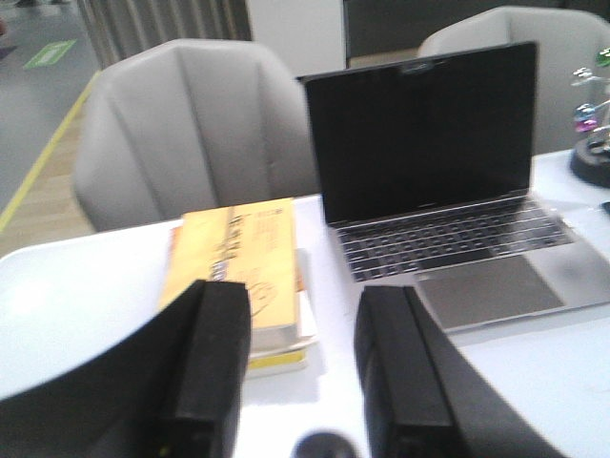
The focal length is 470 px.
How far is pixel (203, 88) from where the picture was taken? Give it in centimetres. About 91.9 centimetres
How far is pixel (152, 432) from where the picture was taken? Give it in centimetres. About 7.3 centimetres
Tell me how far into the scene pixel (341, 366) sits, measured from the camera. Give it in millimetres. About 478 millimetres
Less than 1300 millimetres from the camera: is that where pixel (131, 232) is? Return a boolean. True
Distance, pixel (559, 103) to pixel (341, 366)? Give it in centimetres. About 69.9 centimetres
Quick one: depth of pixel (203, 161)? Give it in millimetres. About 975 millimetres
